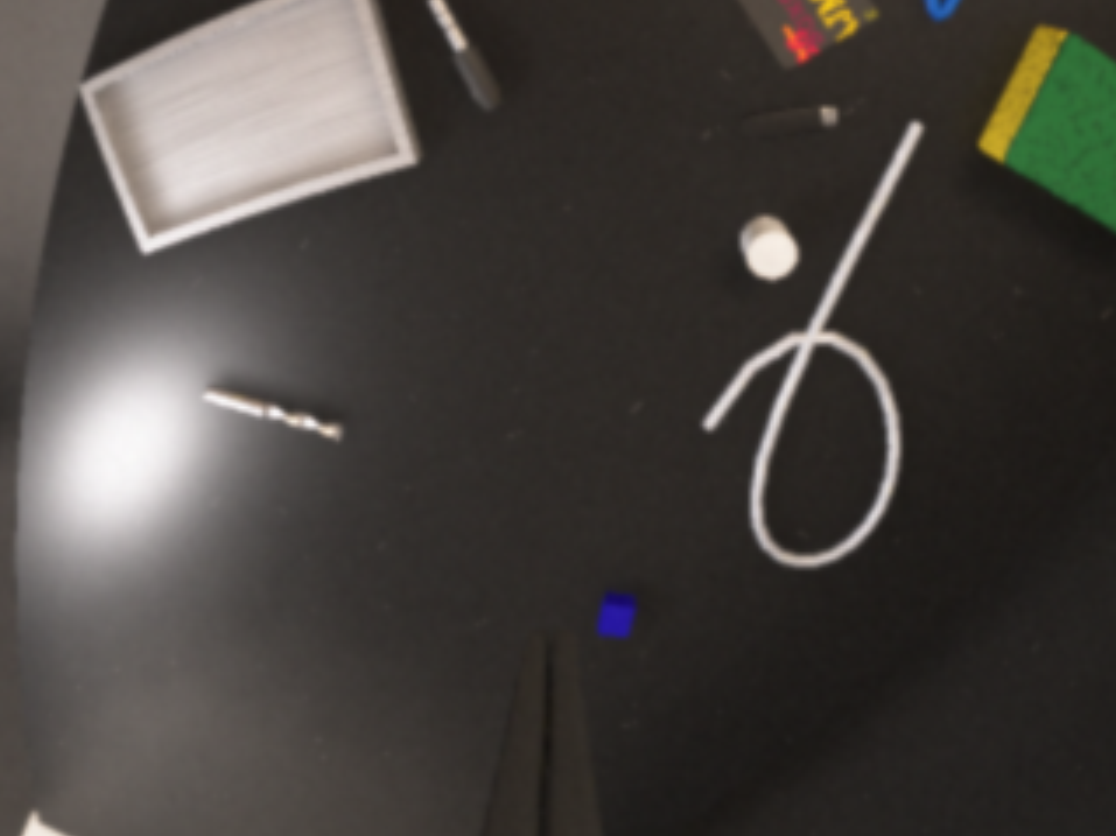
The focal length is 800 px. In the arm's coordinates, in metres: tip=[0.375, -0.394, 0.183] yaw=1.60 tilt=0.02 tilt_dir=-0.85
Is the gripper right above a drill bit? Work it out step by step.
Drill bit: at (267, 411)
Going straight down, the gripper lands at: (590, 216)
Gap right in the image ≈ -0.192 m
Gap up in the image ≈ -0.110 m
Image right, in the arm's axes = (cos(yaw), sin(yaw)) = (cos(1.60), sin(1.60)) = (-0.029, 1.000)
Image up, in the arm's axes = (-sin(yaw), cos(yaw)) = (-1.000, -0.029)
Move = gap right * image right + gap up * image up = -0.192 * (-0.029, 1.000) + (-0.110) * (-1.000, -0.029) = (0.116, -0.189) m
New position = tip + move = (0.375, -0.394) + (0.116, -0.189) = (0.491, -0.583) m
Distance to move = sqrt(0.116^2 + (-0.189)^2) = 0.222 m
Lined up (within 0.02 m)? 0.222 >= 0.02, so no
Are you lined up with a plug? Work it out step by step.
Plug: at (467, 57)
Going straight down, the gripper lands at: (590, 216)
Gap right in the image ≈ -0.056 m
Gap up in the image ≈ 0.083 m
Image right, in the arm's axes = (cos(yaw), sin(yaw)) = (cos(1.60), sin(1.60)) = (-0.029, 1.000)
Image up, in the arm's axes = (-sin(yaw), cos(yaw)) = (-1.000, -0.029)
Move = gap right * image right + gap up * image up = -0.056 * (-0.029, 1.000) + 0.083 * (-1.000, -0.029) = (-0.081, -0.058) m
New position = tip + move = (0.375, -0.394) + (-0.081, -0.058) = (0.294, -0.452) m
Distance to move = sqrt((-0.081)^2 + (-0.058)^2) = 0.100 m
Lined up (within 0.02 m)? 0.100 >= 0.02, so no
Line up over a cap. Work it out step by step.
Cap: at (767, 246)
Going straight down, the gripper lands at: (590, 216)
Gap right in the image ≈ 0.086 m
Gap up in the image ≈ -0.006 m
Image right, in the arm's axes = (cos(yaw), sin(yaw)) = (cos(1.60), sin(1.60)) = (-0.029, 1.000)
Image up, in the arm's axes = (-sin(yaw), cos(yaw)) = (-1.000, -0.029)
Move = gap right * image right + gap up * image up = 0.086 * (-0.029, 1.000) + (-0.006) * (-1.000, -0.029) = (0.004, 0.086) m
New position = tip + move = (0.375, -0.394) + (0.004, 0.086) = (0.379, -0.308) m
Distance to move = sqrt(0.004^2 + 0.086^2) = 0.086 m
Lined up before moving (within 0.02 m)? 0.086 >= 0.02, so no
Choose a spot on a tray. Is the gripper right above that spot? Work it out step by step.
Tray: at (253, 110)
Going straight down, the gripper lands at: (590, 216)
Gap right in the image ≈ -0.169 m
Gap up in the image ≈ 0.065 m
Image right, in the arm's axes = (cos(yaw), sin(yaw)) = (cos(1.60), sin(1.60)) = (-0.029, 1.000)
Image up, in the arm's axes = (-sin(yaw), cos(yaw)) = (-1.000, -0.029)
Move = gap right * image right + gap up * image up = -0.169 * (-0.029, 1.000) + 0.065 * (-1.000, -0.029) = (-0.060, -0.171) m
New position = tip + move = (0.375, -0.394) + (-0.060, -0.171) = (0.315, -0.565) m
Distance to move = sqrt((-0.060)^2 + (-0.171)^2) = 0.181 m
Lined up (within 0.02 m)? 0.181 >= 0.02, so no
